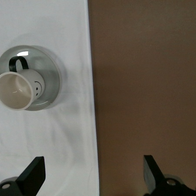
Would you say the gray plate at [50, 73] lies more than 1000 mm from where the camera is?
No.
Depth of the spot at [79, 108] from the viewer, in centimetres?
49.6 cm.
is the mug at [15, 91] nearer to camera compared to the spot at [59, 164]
Yes.
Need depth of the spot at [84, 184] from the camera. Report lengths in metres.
0.577 m.
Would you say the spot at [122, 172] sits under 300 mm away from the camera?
No.
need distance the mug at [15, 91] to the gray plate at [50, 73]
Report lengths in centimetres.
11.9 cm.
